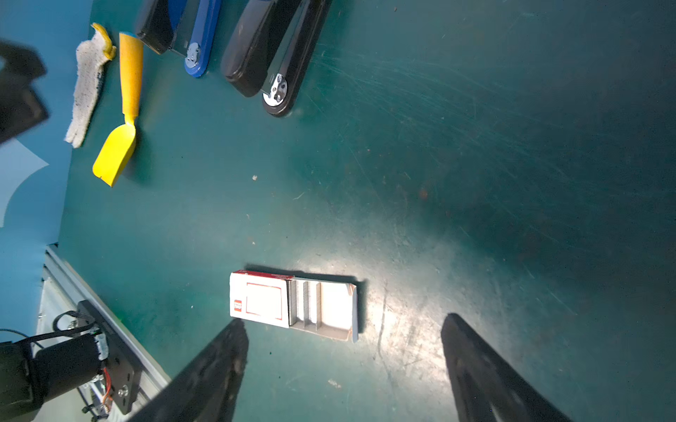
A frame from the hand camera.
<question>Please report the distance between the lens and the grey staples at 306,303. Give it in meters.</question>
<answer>About 0.206 m.</answer>
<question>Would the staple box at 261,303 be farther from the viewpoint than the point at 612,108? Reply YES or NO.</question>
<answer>YES</answer>
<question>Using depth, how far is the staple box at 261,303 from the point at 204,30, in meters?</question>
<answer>Close to 0.292 m.</answer>
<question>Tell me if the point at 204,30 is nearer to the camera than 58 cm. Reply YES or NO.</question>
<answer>YES</answer>
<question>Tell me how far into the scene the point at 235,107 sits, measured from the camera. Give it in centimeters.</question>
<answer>It's about 26.2 cm away.</answer>
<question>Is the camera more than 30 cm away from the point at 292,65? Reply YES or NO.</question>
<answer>NO</answer>
